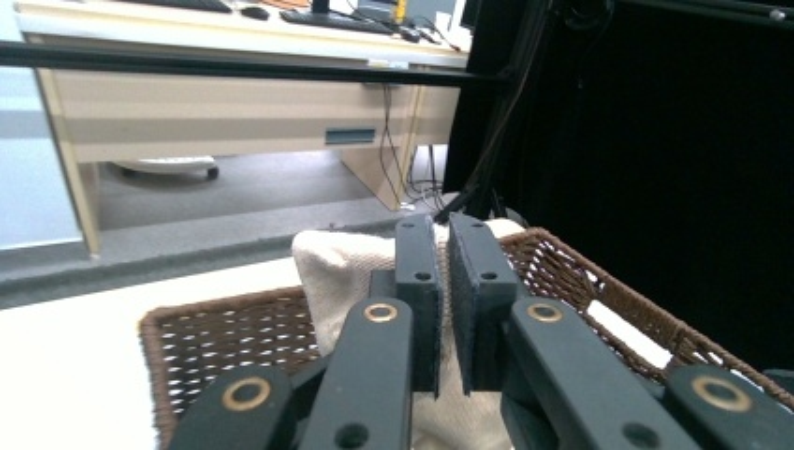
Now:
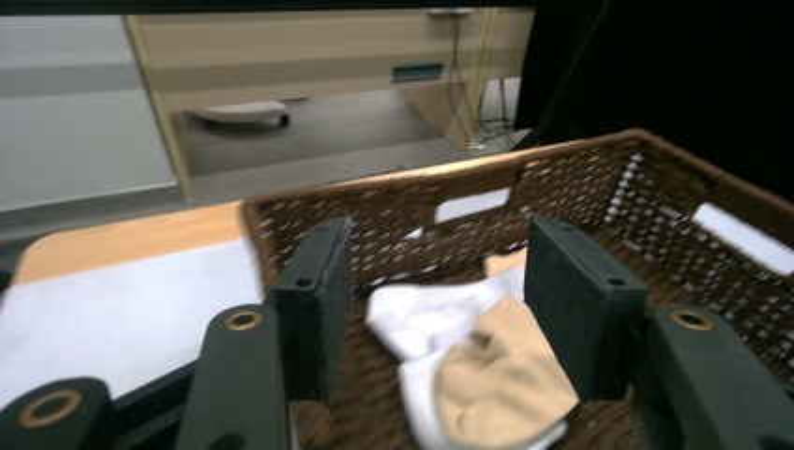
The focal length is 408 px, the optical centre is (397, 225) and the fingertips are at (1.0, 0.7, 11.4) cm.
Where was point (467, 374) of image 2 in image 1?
out of view
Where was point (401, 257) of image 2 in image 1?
[316, 356]
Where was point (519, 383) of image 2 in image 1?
out of view
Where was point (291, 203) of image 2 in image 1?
[196, 315]
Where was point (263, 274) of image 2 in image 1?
[157, 408]
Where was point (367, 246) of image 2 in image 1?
[281, 349]
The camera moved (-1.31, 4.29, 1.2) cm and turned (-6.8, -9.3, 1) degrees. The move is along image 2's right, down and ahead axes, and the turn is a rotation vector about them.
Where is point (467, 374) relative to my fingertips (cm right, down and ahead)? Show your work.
Same point in image 1: out of view, so can't triangulate
Estimated depth ≈ 26.8 cm
Right of the camera = (x - centre x) × depth / focal length = (467 - 397) × 26.8 / 408 = 4.6 cm
Down from the camera = (y - centre y) × depth / focal length = (374 - 225) × 26.8 / 408 = 9.8 cm
Offset = (right, down, depth) - fingertips = (4.6, 9.8, 26.8) - (1.0, 0.7, 11.4) = (3.6, 9.1, 15.4) cm
Between the fingers? no
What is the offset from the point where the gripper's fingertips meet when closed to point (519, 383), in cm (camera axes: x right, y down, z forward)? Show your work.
Same point in image 1: out of view, so can't triangulate
Estimated depth ≈ 26.4 cm
Right of the camera = (x - centre x) × depth / focal length = (519 - 397) × 26.4 / 408 = 7.9 cm
Down from the camera = (y - centre y) × depth / focal length = (383 - 225) × 26.4 / 408 = 10.2 cm
Offset = (right, down, depth) - fingertips = (7.9, 10.2, 26.4) - (1.0, 0.7, 11.4) = (6.9, 9.5, 15.0) cm
Between the fingers? no
